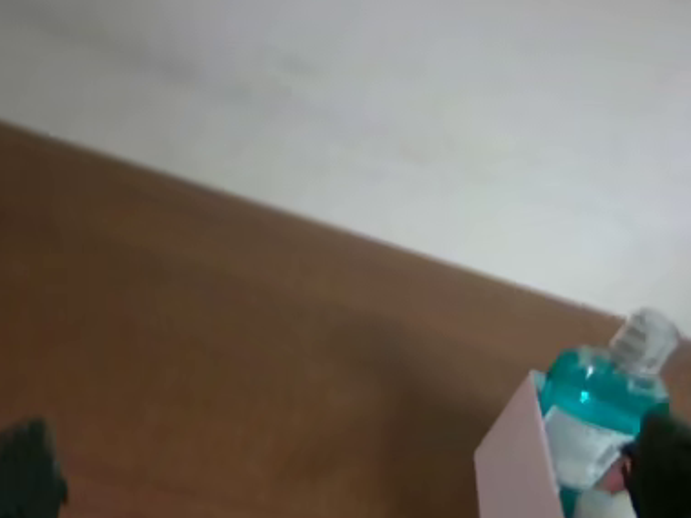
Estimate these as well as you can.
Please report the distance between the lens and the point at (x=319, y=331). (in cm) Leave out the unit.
52.7
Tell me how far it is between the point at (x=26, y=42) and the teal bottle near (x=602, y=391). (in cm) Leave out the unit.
62.8
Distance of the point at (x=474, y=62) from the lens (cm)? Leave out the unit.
59.5
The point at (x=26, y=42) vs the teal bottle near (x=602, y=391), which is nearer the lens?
teal bottle near (x=602, y=391)
